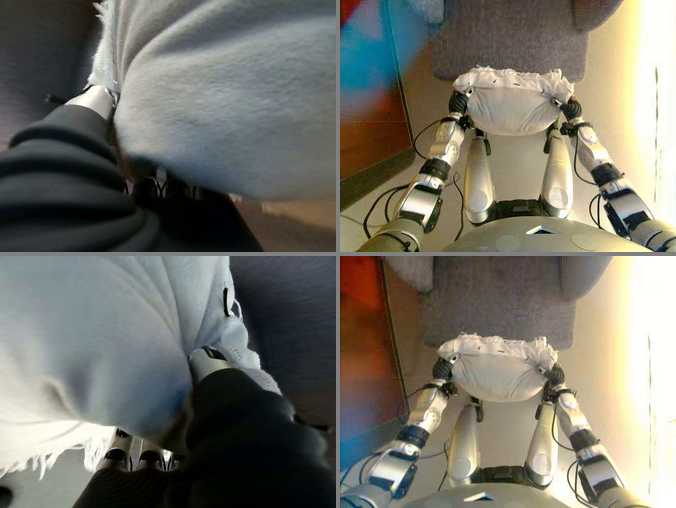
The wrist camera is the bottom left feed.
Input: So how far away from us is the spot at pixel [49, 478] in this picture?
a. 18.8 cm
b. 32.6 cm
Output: b
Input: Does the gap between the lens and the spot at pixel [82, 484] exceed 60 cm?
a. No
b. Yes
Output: a
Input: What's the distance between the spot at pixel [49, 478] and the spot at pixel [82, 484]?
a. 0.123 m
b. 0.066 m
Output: b
